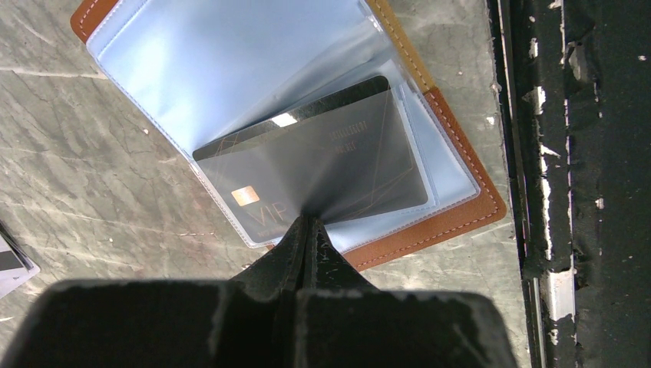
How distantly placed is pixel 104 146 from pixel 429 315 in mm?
175

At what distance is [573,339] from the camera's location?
160 millimetres

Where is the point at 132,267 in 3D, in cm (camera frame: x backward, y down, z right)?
(-19.2, 4.8, -11.2)

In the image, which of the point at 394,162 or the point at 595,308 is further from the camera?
the point at 595,308

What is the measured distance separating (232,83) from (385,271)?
11.0 cm

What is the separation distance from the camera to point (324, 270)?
87 mm

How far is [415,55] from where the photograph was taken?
0.117 meters

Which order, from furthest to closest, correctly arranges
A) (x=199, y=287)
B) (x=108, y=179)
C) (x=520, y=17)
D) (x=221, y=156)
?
(x=108, y=179), (x=221, y=156), (x=520, y=17), (x=199, y=287)

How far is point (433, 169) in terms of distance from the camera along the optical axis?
0.127m

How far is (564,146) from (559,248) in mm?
47

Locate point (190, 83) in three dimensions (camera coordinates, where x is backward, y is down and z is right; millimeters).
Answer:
(-125, -39, -51)

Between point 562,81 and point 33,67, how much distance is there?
0.217 metres

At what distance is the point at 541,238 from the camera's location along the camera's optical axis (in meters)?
0.141

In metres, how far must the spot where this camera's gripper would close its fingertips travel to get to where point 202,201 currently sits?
0.057

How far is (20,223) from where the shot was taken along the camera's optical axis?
0.632 feet

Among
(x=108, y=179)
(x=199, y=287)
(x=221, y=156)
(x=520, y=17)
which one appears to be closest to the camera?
(x=199, y=287)

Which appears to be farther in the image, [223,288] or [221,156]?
[221,156]

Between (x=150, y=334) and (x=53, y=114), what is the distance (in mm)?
176

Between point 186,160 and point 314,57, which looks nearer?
point 314,57

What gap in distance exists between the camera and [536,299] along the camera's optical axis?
15.6 centimetres

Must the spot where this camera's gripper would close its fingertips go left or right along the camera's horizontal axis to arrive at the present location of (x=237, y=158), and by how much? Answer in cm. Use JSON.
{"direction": "left", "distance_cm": 3.0}

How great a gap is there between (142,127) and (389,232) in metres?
0.122

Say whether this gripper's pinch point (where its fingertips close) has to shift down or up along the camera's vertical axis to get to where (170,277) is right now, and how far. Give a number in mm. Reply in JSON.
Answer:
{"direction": "down", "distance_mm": 36}

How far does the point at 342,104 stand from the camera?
0.117m

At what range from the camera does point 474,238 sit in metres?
0.147

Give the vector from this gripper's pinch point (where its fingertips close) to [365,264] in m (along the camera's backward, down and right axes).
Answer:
(-0.009, 0.020, 0.026)

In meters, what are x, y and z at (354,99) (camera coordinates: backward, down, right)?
(-0.115, -0.030, 0.010)
